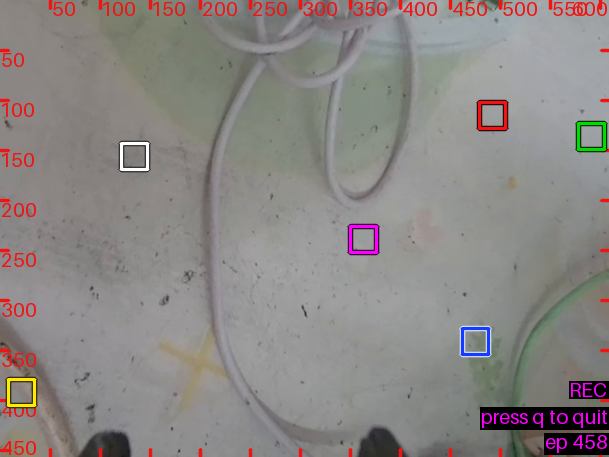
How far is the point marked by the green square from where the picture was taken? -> 32.6 cm
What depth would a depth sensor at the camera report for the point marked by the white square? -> 19.7 cm
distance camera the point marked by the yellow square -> 17.8 cm
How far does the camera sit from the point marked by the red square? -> 28.9 cm
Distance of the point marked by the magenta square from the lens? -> 24.7 cm
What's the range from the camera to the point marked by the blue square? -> 27.7 cm
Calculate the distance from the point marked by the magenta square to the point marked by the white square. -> 10.4 cm
